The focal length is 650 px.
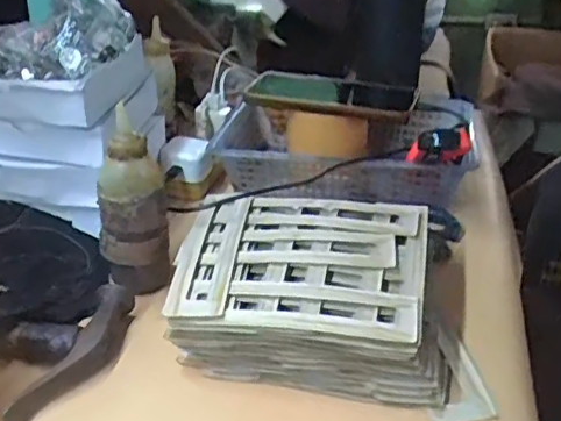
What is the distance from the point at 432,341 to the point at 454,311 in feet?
0.149

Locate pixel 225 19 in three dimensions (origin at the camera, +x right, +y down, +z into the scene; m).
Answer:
(-0.118, -0.408, 1.387)

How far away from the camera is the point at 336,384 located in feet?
1.360

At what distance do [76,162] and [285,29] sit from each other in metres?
1.855

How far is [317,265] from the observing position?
452 mm

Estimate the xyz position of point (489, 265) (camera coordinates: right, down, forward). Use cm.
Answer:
(17.9, 4.7, 56.5)

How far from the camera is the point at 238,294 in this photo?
435 mm

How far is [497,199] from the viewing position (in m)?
0.653

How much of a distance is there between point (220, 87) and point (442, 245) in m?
0.283

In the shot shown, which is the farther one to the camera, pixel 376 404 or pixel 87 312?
pixel 87 312

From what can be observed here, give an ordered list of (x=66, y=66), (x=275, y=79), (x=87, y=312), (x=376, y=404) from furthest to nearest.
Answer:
(x=275, y=79), (x=66, y=66), (x=87, y=312), (x=376, y=404)

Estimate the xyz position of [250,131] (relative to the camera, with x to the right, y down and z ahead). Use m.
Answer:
(-0.035, -0.091, 0.754)

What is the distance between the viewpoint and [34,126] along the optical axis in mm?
521

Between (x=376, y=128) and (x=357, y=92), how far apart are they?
113mm

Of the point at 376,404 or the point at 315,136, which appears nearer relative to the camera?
the point at 376,404

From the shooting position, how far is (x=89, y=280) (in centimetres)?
49.9

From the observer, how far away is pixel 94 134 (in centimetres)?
51.5

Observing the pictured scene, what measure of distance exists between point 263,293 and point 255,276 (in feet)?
0.081

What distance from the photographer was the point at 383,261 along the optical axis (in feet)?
1.491

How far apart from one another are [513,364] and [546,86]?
41.56 inches

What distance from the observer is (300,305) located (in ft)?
1.378

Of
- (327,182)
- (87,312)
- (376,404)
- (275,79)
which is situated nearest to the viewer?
(376,404)

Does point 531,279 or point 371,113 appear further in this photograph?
point 531,279
